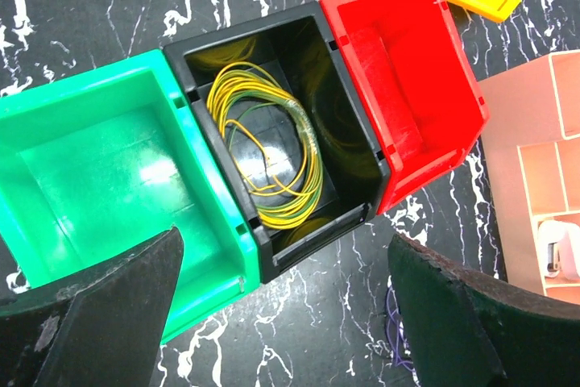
Would a person carrying the green plastic bin at (81, 153) over to the black bin at (285, 42) have to move it toward the right or the left side of the photo? Answer in JSON.
=> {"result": "right"}
Hey, in this wrist-cam shot, is the black bin at (285, 42) down or up from the green plastic bin at (81, 153)? Answer in JSON.
=> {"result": "up"}
